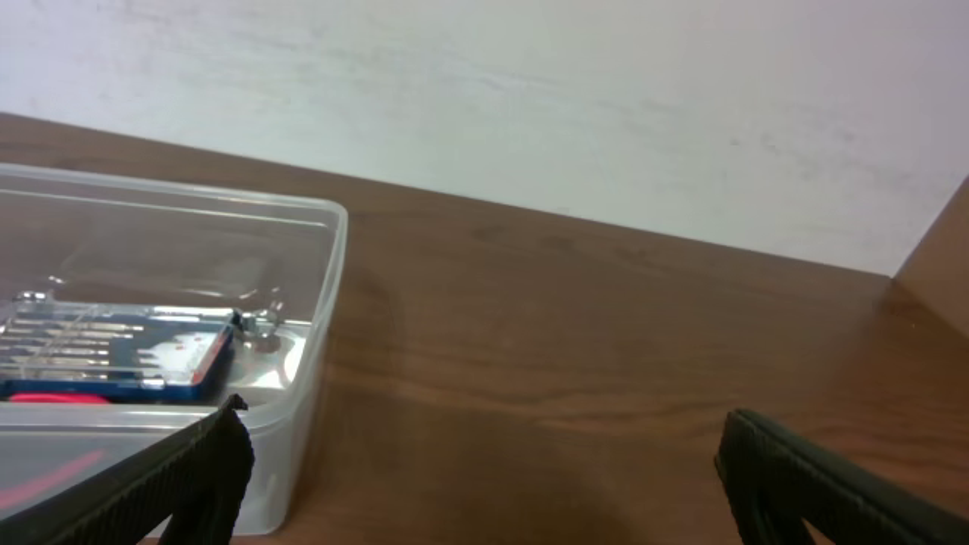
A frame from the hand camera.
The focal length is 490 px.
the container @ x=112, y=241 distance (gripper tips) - 34.2 centimeters.
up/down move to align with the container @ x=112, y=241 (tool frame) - 4.7 centimeters down.
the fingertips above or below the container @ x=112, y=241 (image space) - Below.
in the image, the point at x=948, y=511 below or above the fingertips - Below.
